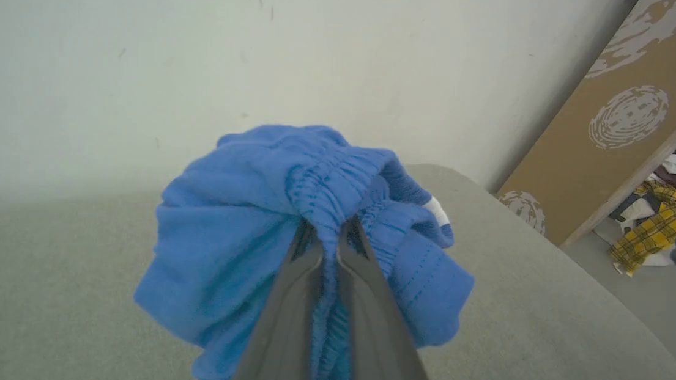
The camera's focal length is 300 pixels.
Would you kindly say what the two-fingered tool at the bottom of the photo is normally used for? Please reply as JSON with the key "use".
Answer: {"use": "grasping and holding objects"}
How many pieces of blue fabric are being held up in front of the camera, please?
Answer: There is one piece of blue fabric being held.
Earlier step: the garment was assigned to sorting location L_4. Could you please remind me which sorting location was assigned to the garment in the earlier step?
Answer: The garment was assigned to sorting location L_4.
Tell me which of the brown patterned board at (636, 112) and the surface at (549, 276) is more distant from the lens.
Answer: The brown patterned board at (636, 112)
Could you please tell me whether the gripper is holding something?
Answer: Yes, it is.
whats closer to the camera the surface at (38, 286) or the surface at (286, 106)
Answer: The surface at (38, 286)
